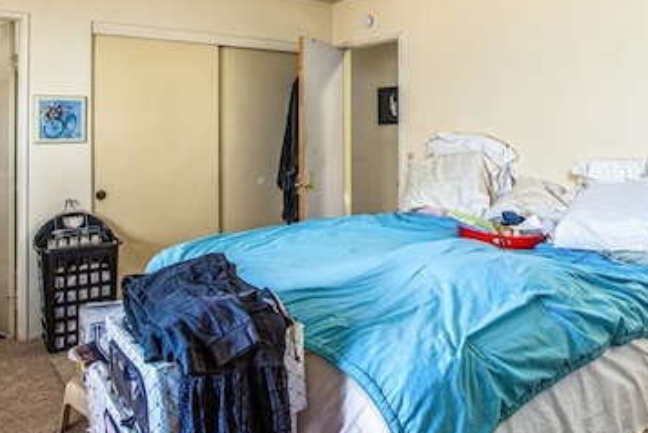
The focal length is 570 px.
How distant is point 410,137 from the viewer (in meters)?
4.05

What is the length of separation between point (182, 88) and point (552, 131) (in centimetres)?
259

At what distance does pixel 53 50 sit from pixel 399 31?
232cm

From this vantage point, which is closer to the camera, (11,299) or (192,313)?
(192,313)

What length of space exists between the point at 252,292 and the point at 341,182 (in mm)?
3205

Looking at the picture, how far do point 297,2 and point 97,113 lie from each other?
179 centimetres

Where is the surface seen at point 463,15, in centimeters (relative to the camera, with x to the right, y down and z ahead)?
(92, -133, 354)

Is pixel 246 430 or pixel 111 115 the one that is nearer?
pixel 246 430

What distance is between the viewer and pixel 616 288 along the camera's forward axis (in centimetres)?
195

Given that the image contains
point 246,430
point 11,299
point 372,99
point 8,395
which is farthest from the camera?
point 372,99

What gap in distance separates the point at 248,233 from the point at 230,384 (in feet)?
5.67

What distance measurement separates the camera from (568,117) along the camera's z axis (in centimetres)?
303

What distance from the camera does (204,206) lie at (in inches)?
172

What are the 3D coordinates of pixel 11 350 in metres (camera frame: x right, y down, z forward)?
(-1.83, 0.76, 3.61)

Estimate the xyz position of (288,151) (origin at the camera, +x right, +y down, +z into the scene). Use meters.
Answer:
(-0.28, -0.54, 4.63)

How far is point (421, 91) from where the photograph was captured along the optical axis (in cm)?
392

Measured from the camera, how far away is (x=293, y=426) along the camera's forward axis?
5.05 feet

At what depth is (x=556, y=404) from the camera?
1561 millimetres

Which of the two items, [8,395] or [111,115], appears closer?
[8,395]

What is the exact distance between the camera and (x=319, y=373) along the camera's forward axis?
159 centimetres

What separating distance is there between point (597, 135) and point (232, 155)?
2.69 m

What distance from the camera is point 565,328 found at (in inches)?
64.4

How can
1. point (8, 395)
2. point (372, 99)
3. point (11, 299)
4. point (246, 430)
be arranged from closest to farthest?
point (246, 430), point (8, 395), point (11, 299), point (372, 99)
